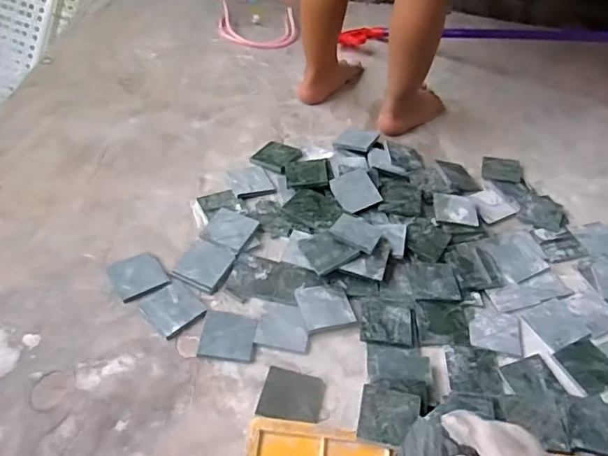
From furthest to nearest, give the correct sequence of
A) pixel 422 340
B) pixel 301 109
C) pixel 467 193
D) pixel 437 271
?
pixel 301 109 → pixel 467 193 → pixel 437 271 → pixel 422 340

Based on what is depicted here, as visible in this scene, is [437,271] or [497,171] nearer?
[437,271]

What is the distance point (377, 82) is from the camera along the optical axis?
2.743 ft

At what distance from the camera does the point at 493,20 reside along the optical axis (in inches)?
41.05

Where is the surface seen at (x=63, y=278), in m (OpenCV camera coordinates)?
(-0.241, 0.050, 0.555)

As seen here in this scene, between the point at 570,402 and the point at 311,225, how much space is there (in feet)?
0.995

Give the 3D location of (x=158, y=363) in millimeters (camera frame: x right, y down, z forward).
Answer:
(-130, 121, 498)

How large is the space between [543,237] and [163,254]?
0.430m

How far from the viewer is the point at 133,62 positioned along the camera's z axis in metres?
0.837

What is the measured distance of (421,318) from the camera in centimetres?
54.4

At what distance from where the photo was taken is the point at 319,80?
30.57 inches

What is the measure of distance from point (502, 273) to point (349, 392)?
223 millimetres

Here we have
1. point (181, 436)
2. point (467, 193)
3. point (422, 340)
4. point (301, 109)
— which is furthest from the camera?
point (301, 109)

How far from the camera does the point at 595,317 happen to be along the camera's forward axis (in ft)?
1.838

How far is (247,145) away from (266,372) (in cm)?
33.0

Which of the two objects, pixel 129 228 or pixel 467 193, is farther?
pixel 467 193

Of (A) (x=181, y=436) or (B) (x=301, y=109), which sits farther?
(B) (x=301, y=109)

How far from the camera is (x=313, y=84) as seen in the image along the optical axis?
2.549 ft

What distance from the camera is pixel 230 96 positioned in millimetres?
801

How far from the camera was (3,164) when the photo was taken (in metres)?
0.649

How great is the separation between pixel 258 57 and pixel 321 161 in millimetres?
276

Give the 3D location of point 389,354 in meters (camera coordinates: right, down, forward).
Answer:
(0.079, 0.116, 0.512)

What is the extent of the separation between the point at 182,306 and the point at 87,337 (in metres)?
0.089
